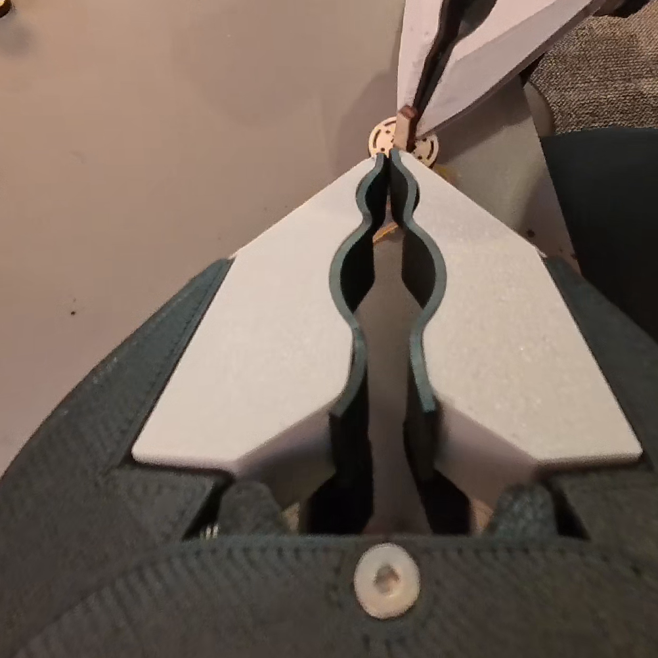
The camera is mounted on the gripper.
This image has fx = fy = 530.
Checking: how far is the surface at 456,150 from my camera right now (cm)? From the viewpoint of this photo, the surface at 456,150 is 17.3 cm away.
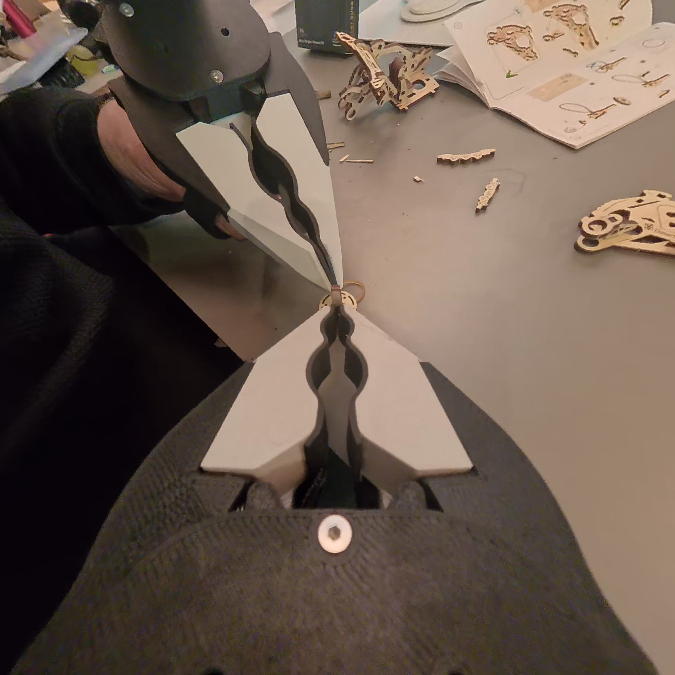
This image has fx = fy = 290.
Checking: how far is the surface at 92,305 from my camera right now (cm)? From the viewpoint of this photo, the surface at 92,305 is 18.1 cm away.
